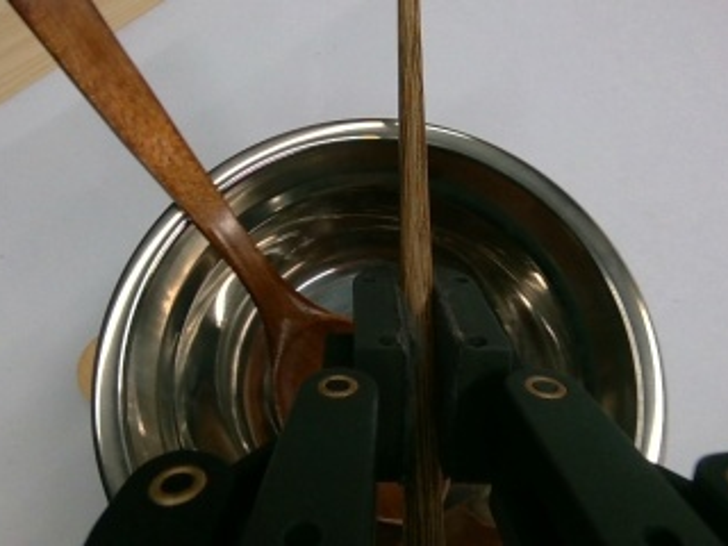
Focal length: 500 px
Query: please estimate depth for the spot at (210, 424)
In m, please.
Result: about 0.137 metres
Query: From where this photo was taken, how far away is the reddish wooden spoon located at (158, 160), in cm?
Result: about 12.3 centimetres
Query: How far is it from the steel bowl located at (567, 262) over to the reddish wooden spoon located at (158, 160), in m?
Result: about 0.111 metres
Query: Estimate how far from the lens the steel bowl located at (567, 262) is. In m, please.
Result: about 0.136 metres
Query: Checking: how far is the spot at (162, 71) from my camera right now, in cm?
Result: about 21.0 centimetres
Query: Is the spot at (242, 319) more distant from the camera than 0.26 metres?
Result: no
